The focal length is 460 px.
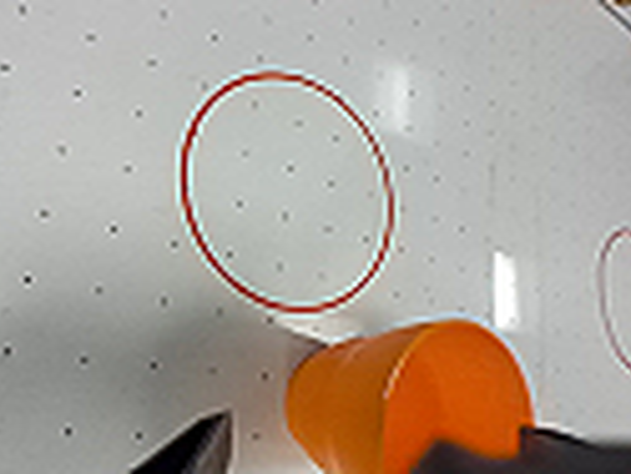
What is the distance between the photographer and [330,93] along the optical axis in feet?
0.836

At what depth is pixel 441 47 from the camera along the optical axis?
314 mm

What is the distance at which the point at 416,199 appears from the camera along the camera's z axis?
27.7 centimetres

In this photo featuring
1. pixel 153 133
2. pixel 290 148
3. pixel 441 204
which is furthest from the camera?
pixel 441 204

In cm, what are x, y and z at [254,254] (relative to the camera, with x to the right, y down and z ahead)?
(-2.9, 0.8, 21.3)

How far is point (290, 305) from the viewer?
0.717 feet

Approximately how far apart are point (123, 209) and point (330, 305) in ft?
0.355

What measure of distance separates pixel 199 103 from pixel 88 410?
0.452 ft

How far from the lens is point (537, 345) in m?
0.317

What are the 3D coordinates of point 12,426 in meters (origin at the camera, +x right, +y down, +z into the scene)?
(-0.104, 0.065, 0.152)

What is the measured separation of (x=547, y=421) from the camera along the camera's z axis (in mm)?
310

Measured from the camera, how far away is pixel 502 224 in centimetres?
31.8

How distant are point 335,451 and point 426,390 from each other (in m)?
0.061

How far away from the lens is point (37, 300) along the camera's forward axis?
16.2 cm

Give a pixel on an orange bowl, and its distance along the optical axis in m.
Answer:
(411, 395), 0.204 m

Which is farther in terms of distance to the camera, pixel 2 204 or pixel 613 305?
pixel 613 305

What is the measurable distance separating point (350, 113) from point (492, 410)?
165 millimetres

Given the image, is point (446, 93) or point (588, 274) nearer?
point (446, 93)
